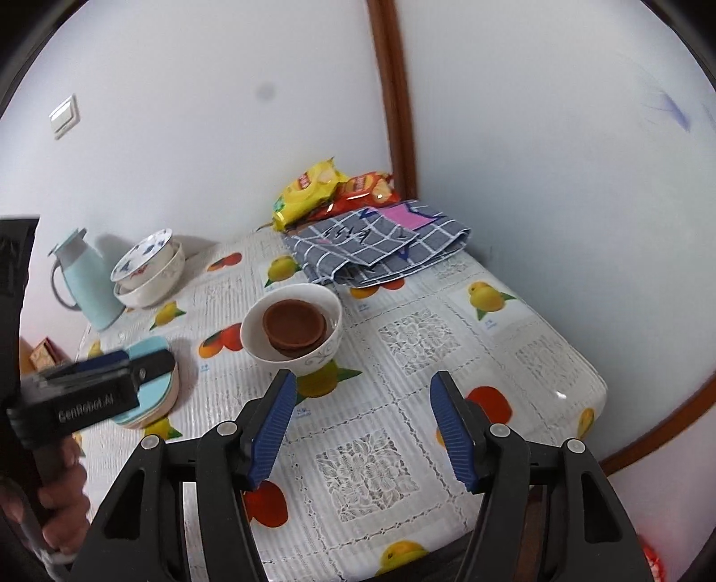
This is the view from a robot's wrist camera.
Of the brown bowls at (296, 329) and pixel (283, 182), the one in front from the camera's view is the brown bowls at (296, 329).
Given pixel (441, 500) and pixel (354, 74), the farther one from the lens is pixel (354, 74).
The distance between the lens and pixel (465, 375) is 28.4 cm.
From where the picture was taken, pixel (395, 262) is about 41.3 cm away.
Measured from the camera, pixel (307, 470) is 23.2 cm away.
